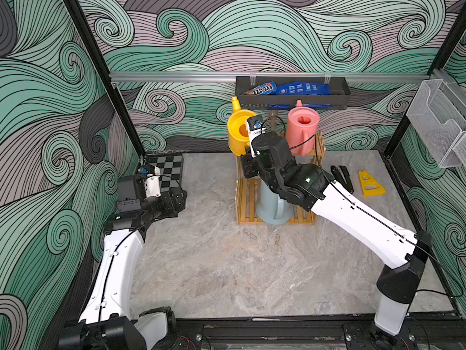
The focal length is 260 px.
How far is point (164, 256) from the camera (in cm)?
91.4
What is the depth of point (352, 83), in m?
1.01
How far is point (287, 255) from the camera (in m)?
0.92
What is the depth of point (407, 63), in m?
0.95
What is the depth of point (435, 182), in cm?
97.0
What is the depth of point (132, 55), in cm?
92.7
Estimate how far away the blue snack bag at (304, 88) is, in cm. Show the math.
Opposite edges: (277, 88), (331, 88)
Physical size ≈ 20.1 cm
Size in pixels = 331 - 277 = 54 px
Depth = focal length · physical size / size in pixels = 260 · 20.1 / 54 = 96.8 cm
